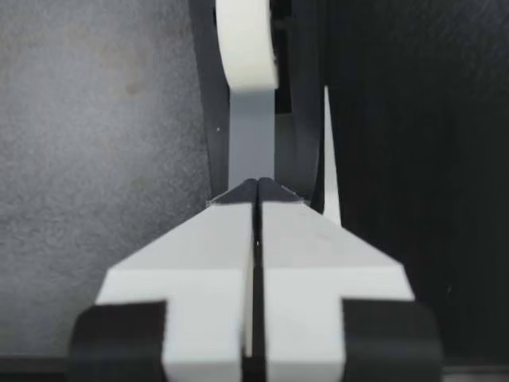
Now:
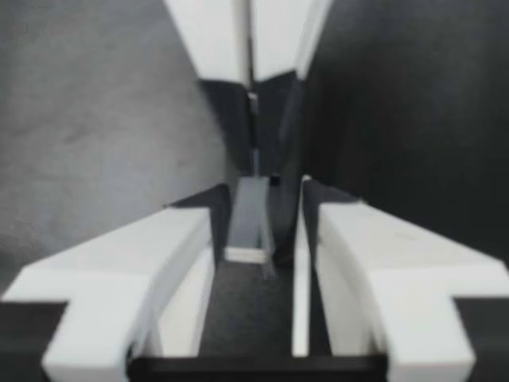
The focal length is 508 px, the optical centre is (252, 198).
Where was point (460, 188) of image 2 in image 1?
out of view
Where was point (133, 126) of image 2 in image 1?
[39, 48]
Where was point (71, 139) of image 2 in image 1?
out of view
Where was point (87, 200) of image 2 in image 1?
out of view
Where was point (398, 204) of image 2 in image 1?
[451, 120]
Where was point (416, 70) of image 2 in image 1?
out of view
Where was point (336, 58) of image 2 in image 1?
out of view
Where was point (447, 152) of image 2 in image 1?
out of view
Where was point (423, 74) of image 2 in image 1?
out of view
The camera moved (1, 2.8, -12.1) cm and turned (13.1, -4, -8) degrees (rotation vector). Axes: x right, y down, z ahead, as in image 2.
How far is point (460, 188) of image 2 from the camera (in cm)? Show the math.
Match in image 1: out of view, so can't triangulate
Depth by eye ≈ 35.0 cm
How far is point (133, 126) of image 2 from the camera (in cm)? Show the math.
Match in image 1: (39, 48)
Lens distortion: small
Corrected for the turn = (39, 48) rotated by (-13.1, 4, 8) degrees = (101, 147)
Parallax in x = 101 - 133 = -32 px
Pixels from centre = 101 - 252 = -151 px
Depth = (focal length · move right - pixels from centre · move ahead) / parallax = (508 · 1 - (-151) · (-12.1)) / (-32) = (508 - 1827.1) / (-32) = -1319.1 / (-32) = 41.2 cm
